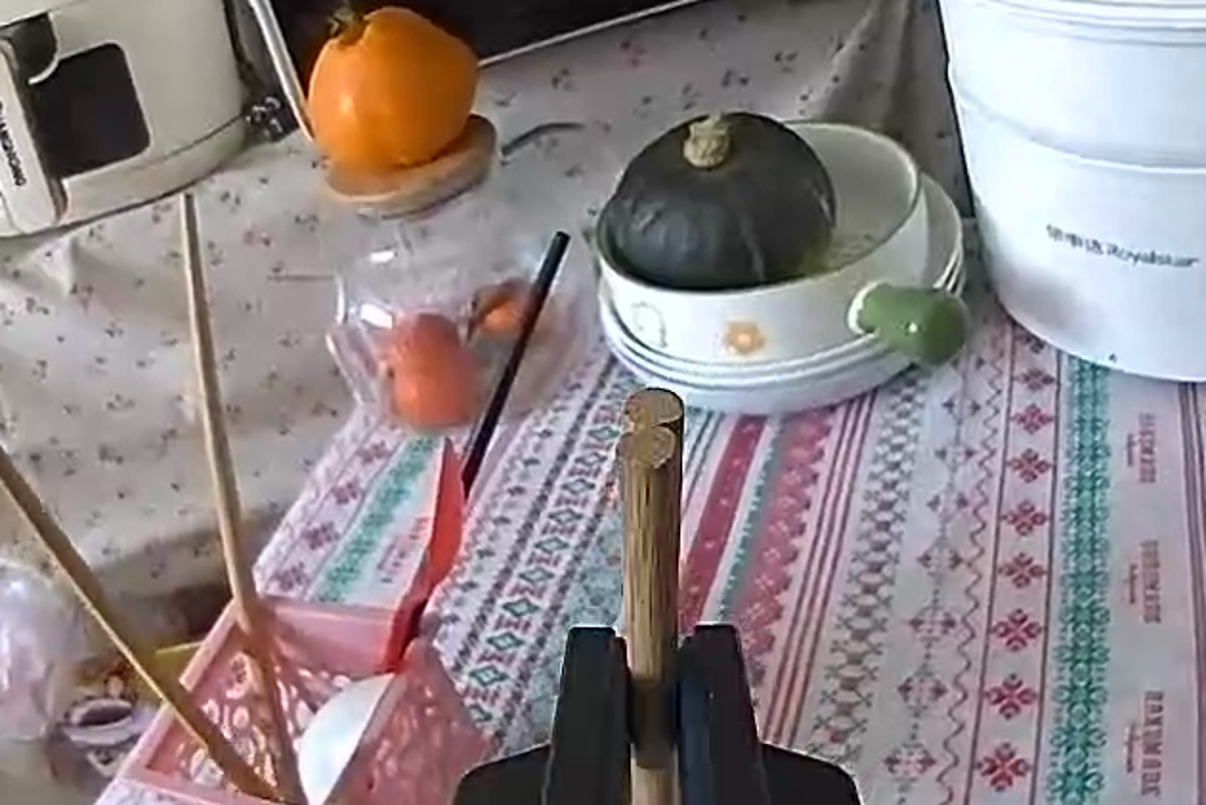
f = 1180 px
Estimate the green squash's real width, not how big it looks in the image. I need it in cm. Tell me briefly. The breadth of the green squash is about 10.3 cm.
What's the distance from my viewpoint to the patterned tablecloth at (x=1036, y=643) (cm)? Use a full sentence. The patterned tablecloth lies at roughly 39.0 cm from the camera.
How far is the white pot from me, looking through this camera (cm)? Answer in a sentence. The distance between the camera and the white pot comes out to 38.3 cm.
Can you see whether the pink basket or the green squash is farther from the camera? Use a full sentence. Of the pink basket and the green squash, the more remote from the camera is the green squash.
